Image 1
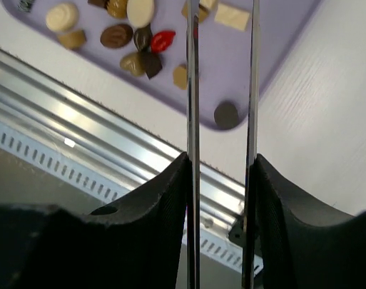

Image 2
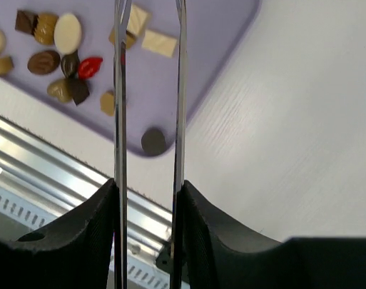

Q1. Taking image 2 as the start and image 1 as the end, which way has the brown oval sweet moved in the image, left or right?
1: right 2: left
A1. 1: right

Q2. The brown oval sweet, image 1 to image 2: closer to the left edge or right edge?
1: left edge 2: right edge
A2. 1: left edge

